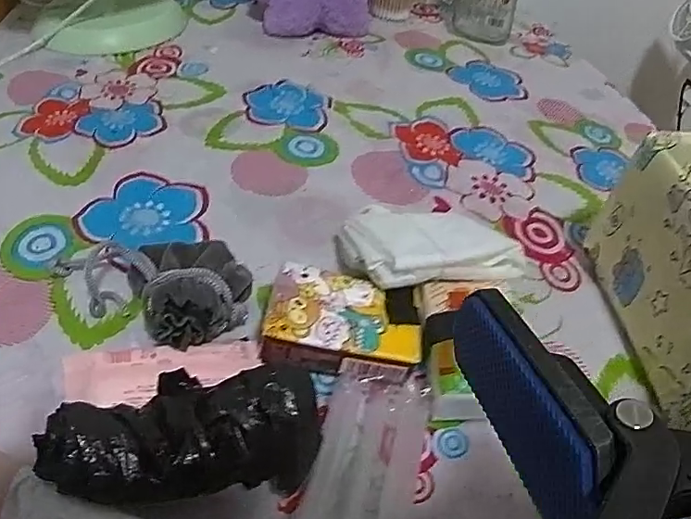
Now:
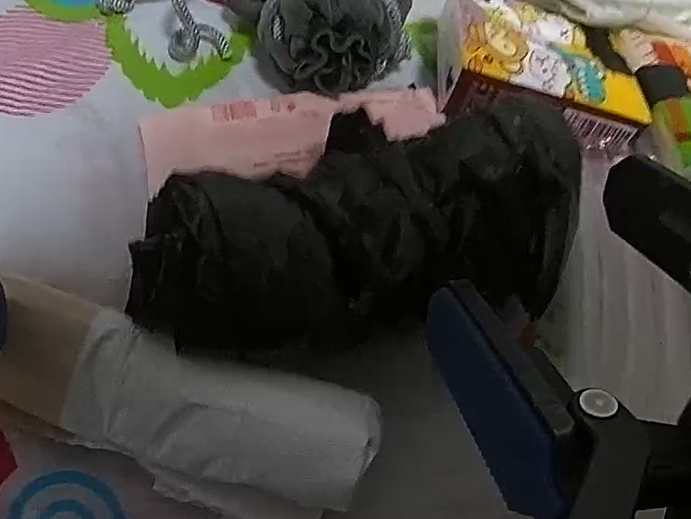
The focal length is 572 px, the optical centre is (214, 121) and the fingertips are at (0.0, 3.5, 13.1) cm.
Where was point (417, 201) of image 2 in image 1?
[195, 427]
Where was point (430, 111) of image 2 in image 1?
[251, 358]
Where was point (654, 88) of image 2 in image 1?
[434, 332]
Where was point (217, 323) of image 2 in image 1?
[72, 482]
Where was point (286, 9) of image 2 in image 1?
[152, 295]
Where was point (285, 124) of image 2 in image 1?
[148, 367]
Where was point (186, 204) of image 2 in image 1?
[62, 420]
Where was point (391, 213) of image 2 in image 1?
[181, 432]
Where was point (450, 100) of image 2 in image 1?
[262, 351]
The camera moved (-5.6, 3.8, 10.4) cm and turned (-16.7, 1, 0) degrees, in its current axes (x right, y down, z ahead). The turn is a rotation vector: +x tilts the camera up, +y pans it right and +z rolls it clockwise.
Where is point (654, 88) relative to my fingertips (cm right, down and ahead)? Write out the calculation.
Match in image 1: (434, 332)
Lens distortion: too large to triangulate
Depth by eye: about 15.7 cm
Right of the camera: about 15.5 cm
Down from the camera: about -1.2 cm
From the fingertips = (right, down, depth) - fingertips = (15.5, -1.2, 15.7) - (0.0, 3.5, 13.1) = (15.5, -4.7, 2.6) cm
Between the fingers? no
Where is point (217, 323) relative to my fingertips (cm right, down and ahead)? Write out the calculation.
Match in image 1: (72, 482)
Lens distortion: too large to triangulate
Depth by eye: about 10.3 cm
Right of the camera: about 0.0 cm
Down from the camera: about 3.8 cm
From the fingertips = (right, down, depth) - fingertips = (0.0, 3.8, 10.3) - (0.0, 3.5, 13.1) = (0.0, 0.3, -2.8) cm
Between the fingers? maybe
